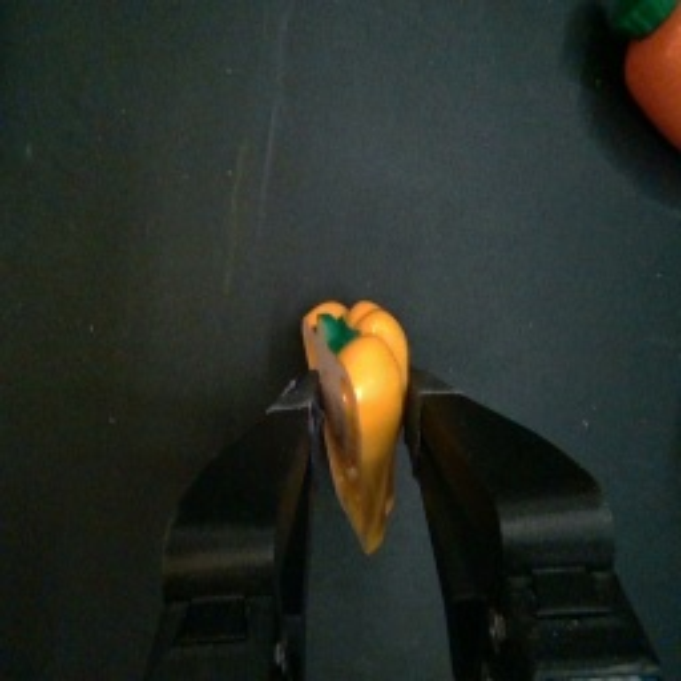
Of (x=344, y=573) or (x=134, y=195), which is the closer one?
(x=134, y=195)

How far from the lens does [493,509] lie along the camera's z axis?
0.244 feet

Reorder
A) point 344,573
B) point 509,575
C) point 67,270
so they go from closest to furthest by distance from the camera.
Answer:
1. point 509,575
2. point 67,270
3. point 344,573

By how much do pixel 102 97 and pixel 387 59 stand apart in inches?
4.04

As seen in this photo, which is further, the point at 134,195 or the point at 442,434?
the point at 134,195

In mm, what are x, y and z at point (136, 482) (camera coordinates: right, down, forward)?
(-75, 40, 152)

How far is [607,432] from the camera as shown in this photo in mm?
183

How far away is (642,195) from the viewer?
7.02 inches

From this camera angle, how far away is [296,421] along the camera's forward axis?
0.11m

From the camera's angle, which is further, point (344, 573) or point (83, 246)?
point (344, 573)

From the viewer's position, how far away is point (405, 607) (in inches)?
6.80

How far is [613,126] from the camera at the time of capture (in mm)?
175

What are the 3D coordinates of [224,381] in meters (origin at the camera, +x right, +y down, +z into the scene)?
(-0.044, 0.012, 0.155)

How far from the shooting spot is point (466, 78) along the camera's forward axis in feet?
0.54

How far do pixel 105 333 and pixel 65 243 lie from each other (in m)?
0.03

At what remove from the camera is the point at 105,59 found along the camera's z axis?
0.14 metres

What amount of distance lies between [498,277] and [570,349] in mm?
41

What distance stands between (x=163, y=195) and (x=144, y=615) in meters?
0.12

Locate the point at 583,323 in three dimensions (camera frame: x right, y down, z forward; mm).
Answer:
(103, -5, 178)

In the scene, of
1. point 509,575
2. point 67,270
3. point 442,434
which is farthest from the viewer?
point 67,270

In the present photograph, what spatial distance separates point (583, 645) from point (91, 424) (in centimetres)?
15.3

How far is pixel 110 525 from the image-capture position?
5.96 inches

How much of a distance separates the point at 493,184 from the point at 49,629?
21.0cm
